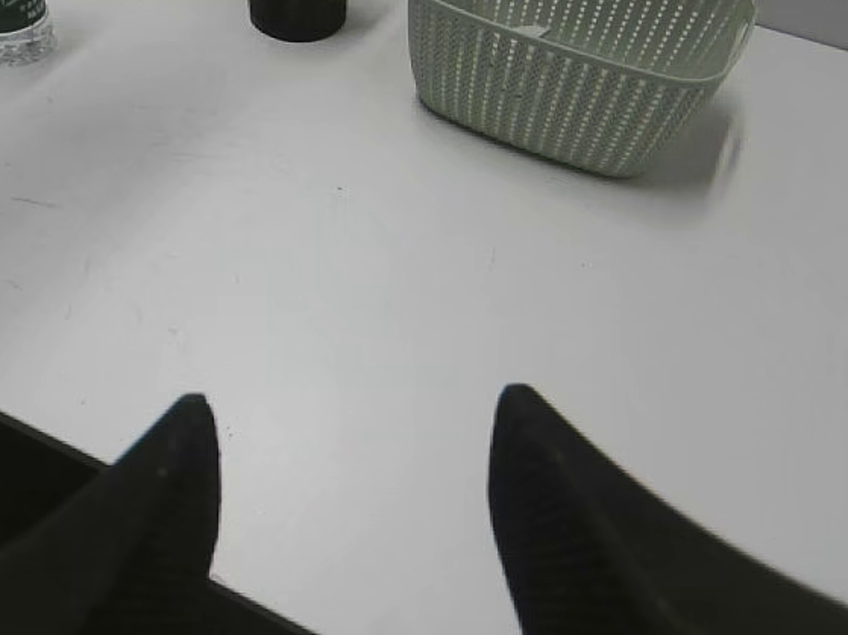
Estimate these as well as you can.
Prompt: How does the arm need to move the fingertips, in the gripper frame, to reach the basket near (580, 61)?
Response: right 5.3 inches, up 0.6 inches, forward 13.4 inches

